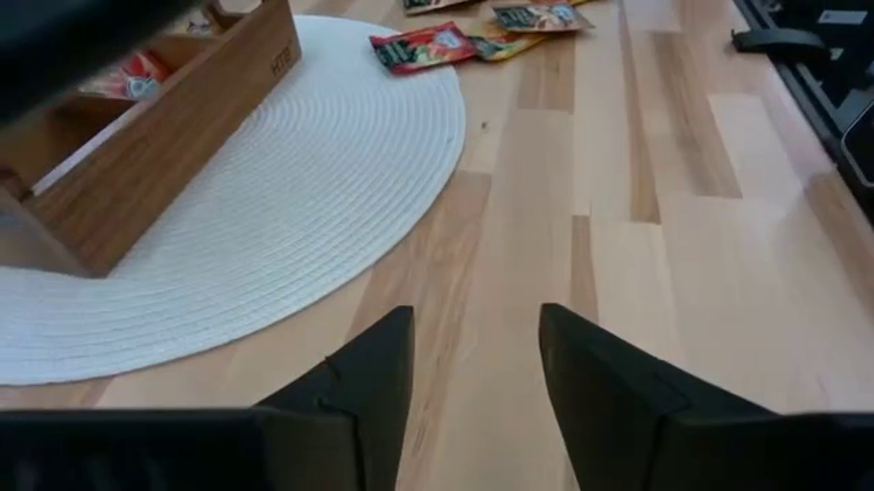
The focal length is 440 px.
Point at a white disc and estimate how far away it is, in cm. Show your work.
Location: (322, 179)
Opposite edges: (51, 381), (409, 77)
Span in the image = √((409 - 51)² + (381 - 77)²) = 470 px
Real span ≈ 27.6 cm
Distance = focal length × real span / span in the image = 440 × 27.6 / 470 = 25.8 cm
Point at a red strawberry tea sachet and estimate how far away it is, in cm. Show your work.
Location: (417, 49)
Opposite edges: (377, 57), (467, 41)
Span in the image = √((467 - 377)² + (57 - 41)²) = 91 px
Real span ≈ 7.5 cm
Distance = focal length × real span / span in the image = 440 × 7.5 / 91 = 36.3 cm
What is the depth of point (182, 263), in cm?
22.6
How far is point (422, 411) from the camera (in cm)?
17.4
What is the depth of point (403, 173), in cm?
26.6
